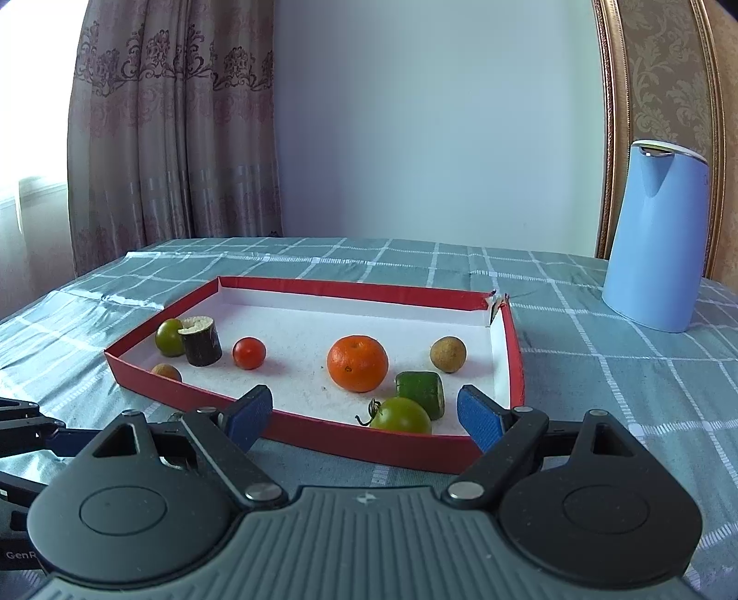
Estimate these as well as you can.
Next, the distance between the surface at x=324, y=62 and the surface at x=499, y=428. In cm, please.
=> approximately 141.0 cm
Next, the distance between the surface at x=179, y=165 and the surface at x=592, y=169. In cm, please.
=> approximately 132.0 cm
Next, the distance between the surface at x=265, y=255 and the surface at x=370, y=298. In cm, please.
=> approximately 28.7 cm
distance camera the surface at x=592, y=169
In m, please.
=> approximately 0.804 m
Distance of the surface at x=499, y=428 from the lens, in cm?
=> approximately 9.2 cm
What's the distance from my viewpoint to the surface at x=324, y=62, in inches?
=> approximately 42.6 in
